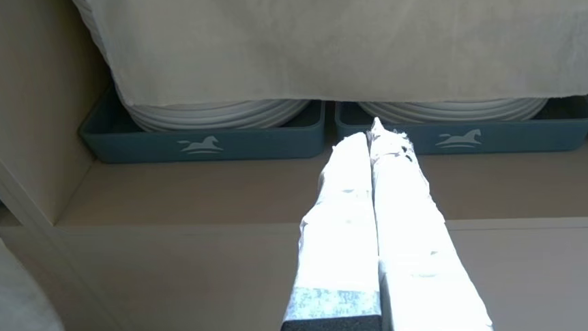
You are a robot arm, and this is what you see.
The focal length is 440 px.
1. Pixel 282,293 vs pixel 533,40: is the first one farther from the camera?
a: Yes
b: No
a: Yes
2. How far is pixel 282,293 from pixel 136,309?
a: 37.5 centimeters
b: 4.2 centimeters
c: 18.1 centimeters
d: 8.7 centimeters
c: 18.1 centimeters
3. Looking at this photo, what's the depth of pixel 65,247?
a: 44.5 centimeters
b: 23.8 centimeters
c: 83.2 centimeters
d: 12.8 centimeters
a: 44.5 centimeters
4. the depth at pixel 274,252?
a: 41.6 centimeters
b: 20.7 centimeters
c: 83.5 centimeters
a: 41.6 centimeters
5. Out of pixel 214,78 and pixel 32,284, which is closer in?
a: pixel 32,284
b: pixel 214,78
b: pixel 214,78
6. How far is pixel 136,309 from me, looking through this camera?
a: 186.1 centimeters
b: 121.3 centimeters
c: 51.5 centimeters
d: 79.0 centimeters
c: 51.5 centimeters
